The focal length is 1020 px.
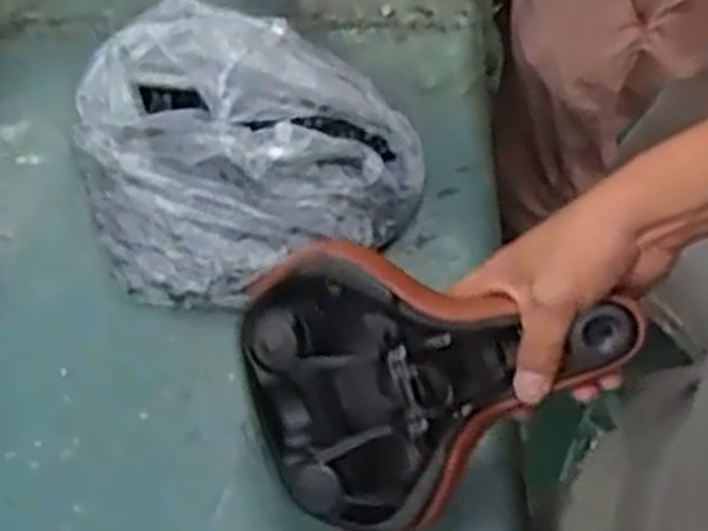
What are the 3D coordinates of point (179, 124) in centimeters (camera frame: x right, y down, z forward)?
(-14.6, -11.9, 84.7)

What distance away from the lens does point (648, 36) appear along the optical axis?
0.92 meters

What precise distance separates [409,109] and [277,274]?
32.5cm

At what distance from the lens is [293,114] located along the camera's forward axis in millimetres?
896

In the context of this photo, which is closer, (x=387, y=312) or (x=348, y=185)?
(x=387, y=312)

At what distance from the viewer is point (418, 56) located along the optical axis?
0.95 m

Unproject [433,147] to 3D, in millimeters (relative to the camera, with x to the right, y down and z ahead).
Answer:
(71, -105, 911)

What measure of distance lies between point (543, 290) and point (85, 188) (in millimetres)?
466

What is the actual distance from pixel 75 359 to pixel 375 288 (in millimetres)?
320

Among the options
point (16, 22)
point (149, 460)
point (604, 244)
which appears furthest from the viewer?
point (16, 22)

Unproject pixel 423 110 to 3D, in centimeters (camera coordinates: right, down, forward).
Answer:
(6.3, -14.0, 92.4)

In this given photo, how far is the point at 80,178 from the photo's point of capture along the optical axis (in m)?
0.89

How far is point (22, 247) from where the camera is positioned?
871 mm

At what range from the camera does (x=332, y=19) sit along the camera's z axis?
39.12 inches

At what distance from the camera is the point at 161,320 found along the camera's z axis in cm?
84.3

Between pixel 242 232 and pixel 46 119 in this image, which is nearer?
pixel 242 232

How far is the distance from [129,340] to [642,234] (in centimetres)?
44.1

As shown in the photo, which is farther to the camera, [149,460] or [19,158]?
[19,158]

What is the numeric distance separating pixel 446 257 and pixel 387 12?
0.885 ft

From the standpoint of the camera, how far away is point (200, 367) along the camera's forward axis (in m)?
0.83

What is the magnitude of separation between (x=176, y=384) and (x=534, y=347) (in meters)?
0.34

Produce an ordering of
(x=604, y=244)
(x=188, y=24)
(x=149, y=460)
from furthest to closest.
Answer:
(x=188, y=24)
(x=149, y=460)
(x=604, y=244)

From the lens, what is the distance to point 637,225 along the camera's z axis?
570 mm
